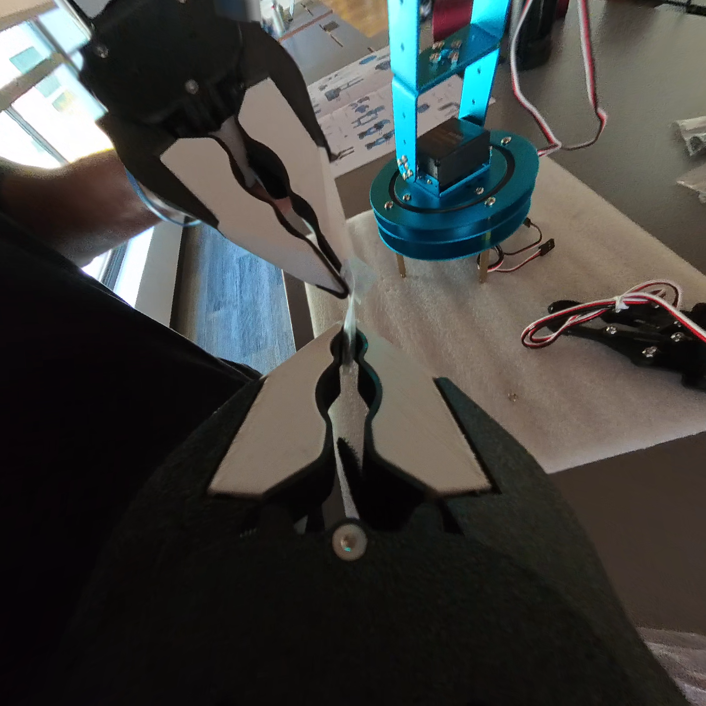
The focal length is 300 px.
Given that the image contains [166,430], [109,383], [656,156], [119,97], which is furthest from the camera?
[656,156]

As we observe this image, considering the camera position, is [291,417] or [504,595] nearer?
[504,595]

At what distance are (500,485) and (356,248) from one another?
11.68 inches

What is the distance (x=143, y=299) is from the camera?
193.4 centimetres

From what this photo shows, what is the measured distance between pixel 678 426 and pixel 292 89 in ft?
0.88

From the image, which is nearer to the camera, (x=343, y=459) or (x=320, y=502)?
(x=320, y=502)

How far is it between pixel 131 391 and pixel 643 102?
551mm

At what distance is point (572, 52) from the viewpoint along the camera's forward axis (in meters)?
0.40

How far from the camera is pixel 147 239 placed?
2266 millimetres

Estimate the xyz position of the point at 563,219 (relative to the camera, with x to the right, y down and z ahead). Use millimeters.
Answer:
(186, -118, 262)

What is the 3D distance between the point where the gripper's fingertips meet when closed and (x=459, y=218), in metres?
0.11

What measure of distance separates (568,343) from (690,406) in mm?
68

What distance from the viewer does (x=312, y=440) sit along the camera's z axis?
0.07m

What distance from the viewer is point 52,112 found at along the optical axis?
86.49 inches

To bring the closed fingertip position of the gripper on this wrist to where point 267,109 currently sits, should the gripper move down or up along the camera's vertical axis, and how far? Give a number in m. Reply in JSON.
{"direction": "up", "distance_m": 0.096}

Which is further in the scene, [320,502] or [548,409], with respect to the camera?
[548,409]

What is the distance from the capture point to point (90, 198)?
0.25 m

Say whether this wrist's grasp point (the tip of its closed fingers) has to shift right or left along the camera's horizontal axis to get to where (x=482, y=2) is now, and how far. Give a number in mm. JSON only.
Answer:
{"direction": "right", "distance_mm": 70}

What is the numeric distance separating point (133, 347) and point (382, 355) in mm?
202

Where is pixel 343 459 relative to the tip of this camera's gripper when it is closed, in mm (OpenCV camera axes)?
(-6, 91, 59)

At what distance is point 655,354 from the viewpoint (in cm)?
17.9

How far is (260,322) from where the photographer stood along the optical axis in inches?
75.37

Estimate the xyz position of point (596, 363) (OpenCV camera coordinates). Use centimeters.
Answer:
(16.0, 0.7, 19.4)

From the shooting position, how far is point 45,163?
1.97 m

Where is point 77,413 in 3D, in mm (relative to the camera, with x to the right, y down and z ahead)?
(-159, 35, 171)

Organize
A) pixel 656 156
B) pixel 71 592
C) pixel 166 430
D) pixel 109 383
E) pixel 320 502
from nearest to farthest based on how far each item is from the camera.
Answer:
pixel 320 502, pixel 71 592, pixel 109 383, pixel 166 430, pixel 656 156

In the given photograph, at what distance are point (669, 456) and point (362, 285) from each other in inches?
7.59
